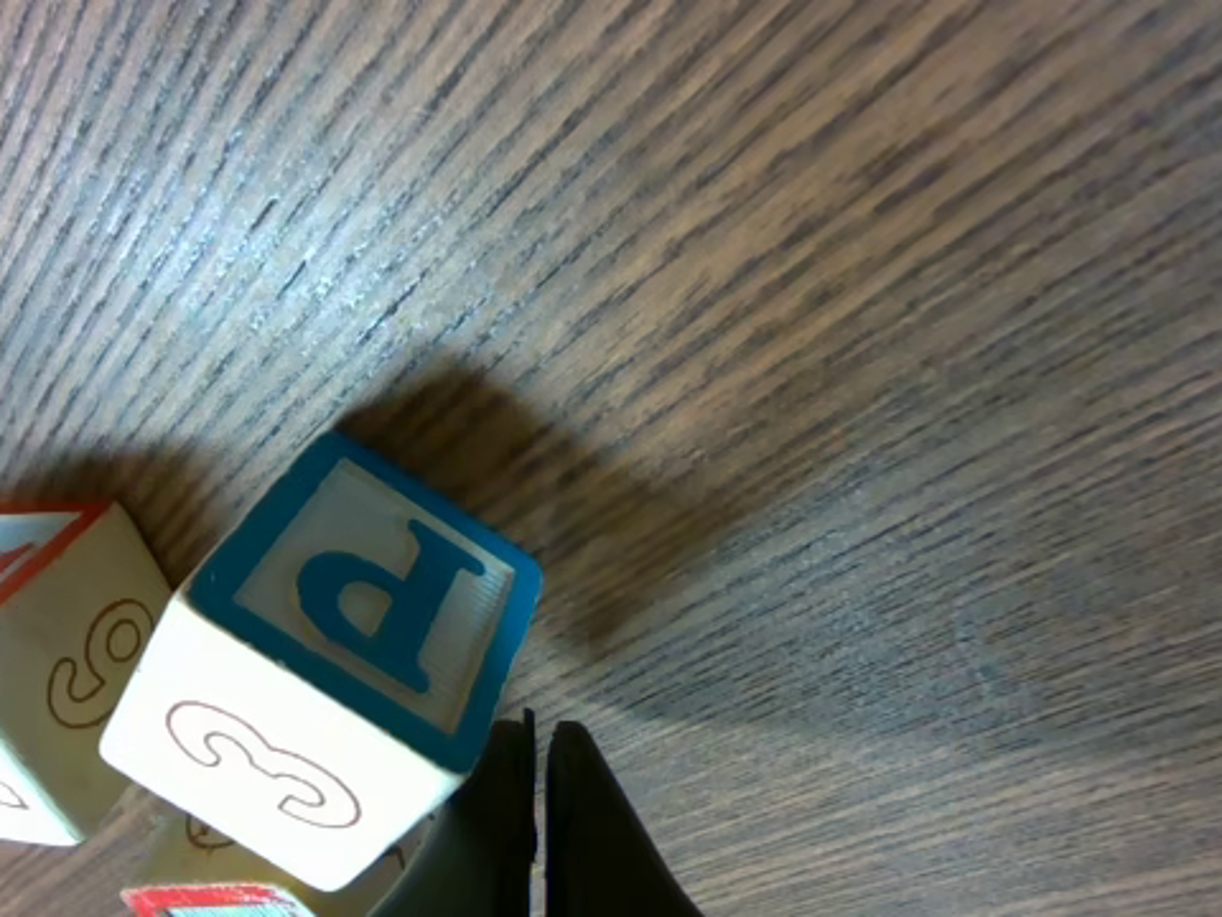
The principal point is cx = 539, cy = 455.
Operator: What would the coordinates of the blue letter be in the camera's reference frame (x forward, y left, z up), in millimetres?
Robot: (79, 20, -11)
